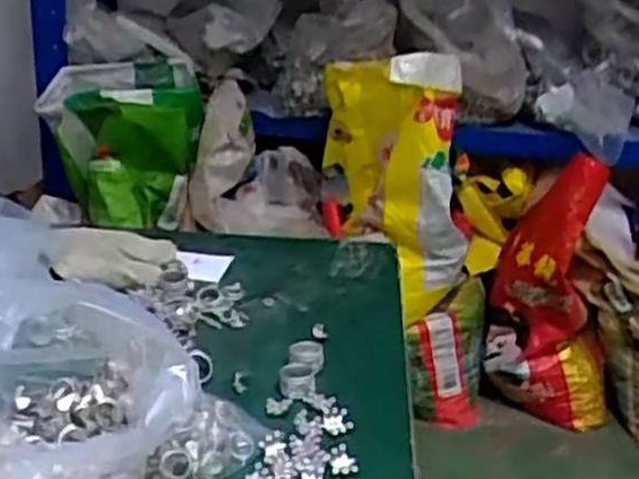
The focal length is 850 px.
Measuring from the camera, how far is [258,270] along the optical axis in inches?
33.65

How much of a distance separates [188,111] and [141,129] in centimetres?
10.4

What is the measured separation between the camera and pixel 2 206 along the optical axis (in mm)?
776

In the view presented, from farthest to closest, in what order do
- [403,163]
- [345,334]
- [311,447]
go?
1. [403,163]
2. [345,334]
3. [311,447]

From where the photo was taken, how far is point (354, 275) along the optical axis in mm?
856

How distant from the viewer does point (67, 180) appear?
1.888 metres

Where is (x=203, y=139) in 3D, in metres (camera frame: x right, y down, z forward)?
(-0.230, -0.197, 1.661)

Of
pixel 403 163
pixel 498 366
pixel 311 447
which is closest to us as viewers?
pixel 311 447

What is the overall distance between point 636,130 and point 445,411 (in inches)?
27.68

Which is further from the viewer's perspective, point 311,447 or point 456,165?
point 456,165

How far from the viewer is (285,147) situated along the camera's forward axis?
75.93 inches

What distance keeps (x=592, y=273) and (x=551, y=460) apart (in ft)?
1.345

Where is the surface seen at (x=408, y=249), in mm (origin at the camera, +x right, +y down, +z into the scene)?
(180, 19, 1718)

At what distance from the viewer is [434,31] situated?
5.969 ft

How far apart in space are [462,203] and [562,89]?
34.0 centimetres

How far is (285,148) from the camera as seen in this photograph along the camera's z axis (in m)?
1.925

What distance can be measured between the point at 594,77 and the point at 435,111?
0.439m

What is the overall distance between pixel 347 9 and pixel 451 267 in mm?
574

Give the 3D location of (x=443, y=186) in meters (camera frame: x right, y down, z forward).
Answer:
(0.239, -0.101, 1.637)

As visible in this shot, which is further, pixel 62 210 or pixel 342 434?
pixel 62 210

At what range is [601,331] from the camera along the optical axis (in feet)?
6.098

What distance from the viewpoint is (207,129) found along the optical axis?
1689mm

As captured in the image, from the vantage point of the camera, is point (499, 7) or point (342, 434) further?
point (499, 7)
